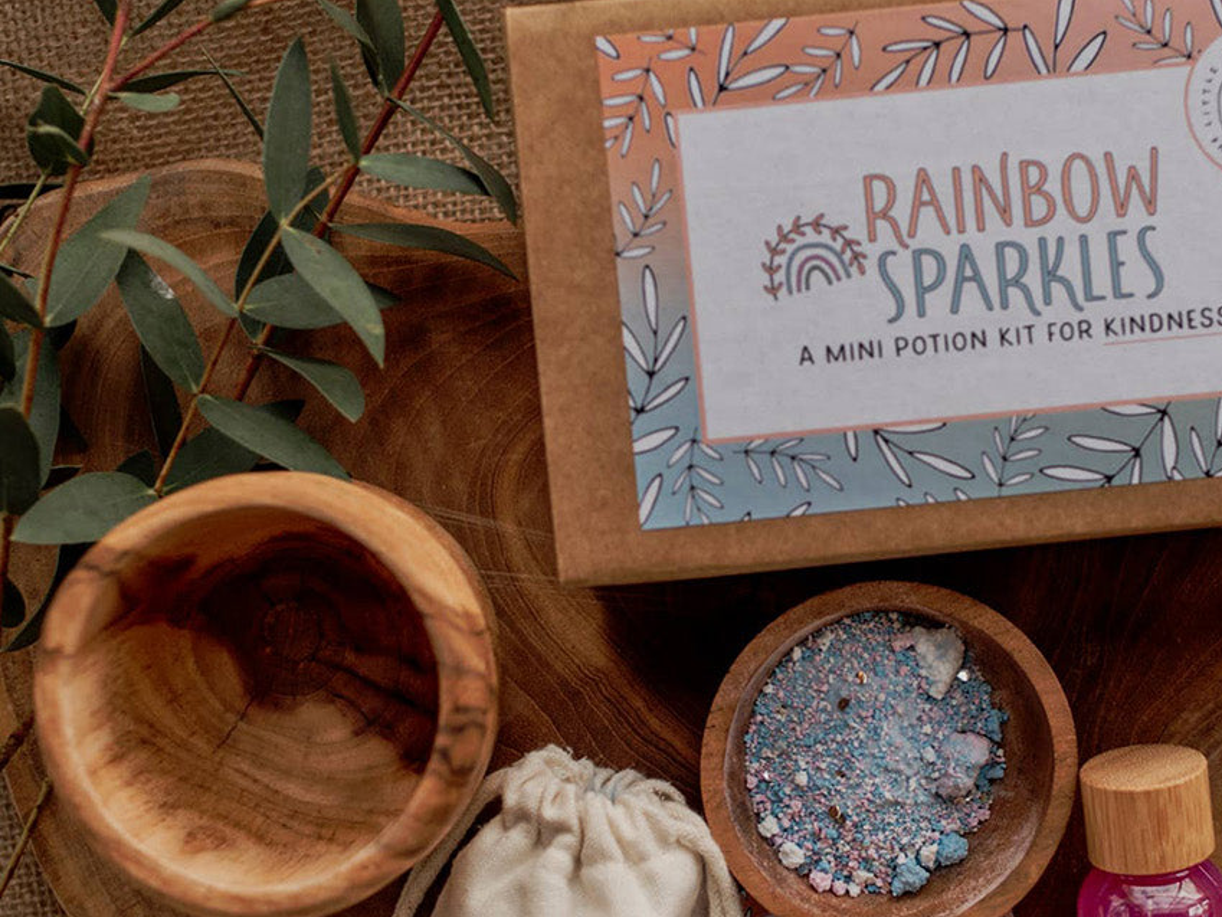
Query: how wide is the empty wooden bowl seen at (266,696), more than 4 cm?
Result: Yes.
